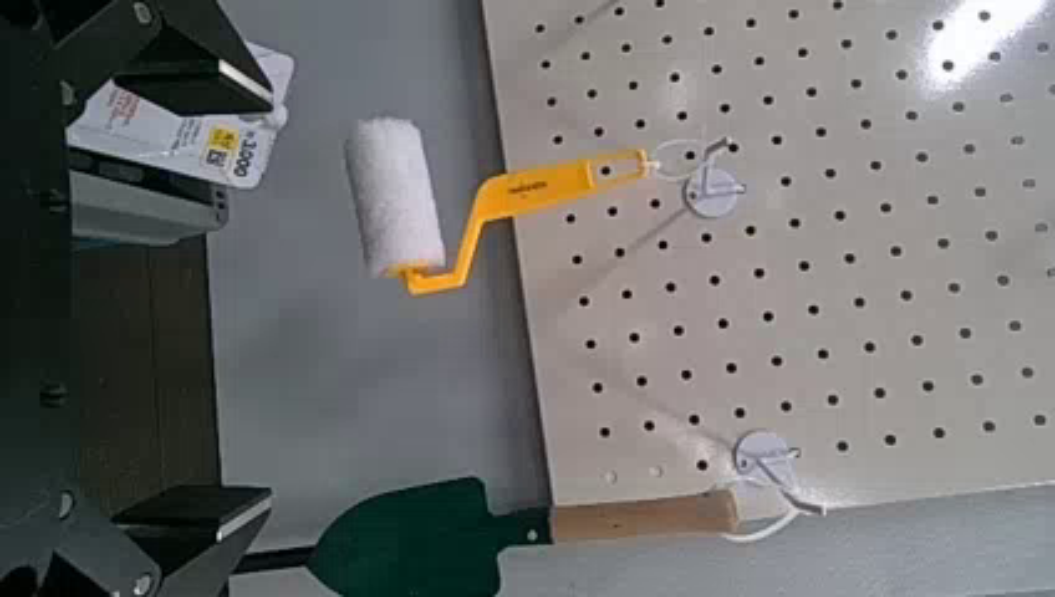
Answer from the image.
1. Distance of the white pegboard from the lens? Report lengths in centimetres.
34.1
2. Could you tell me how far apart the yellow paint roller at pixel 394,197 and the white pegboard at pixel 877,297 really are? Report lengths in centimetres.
30.3
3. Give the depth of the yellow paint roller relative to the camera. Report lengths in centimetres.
27.4
